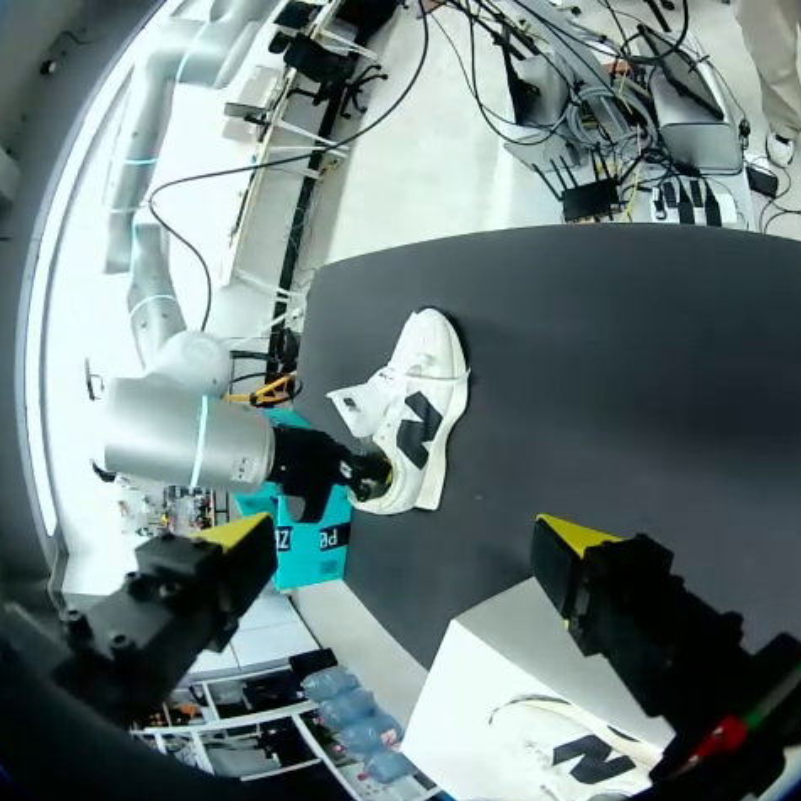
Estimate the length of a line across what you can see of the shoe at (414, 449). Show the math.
Real span ~ 22.5 cm
Edge pixels: (391, 357), (429, 509)
Apparent span = sqrt((429 - 391)**2 + (509 - 357)**2) = 157 px
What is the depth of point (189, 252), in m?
2.61
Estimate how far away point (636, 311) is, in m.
0.29
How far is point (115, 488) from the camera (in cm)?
254.9
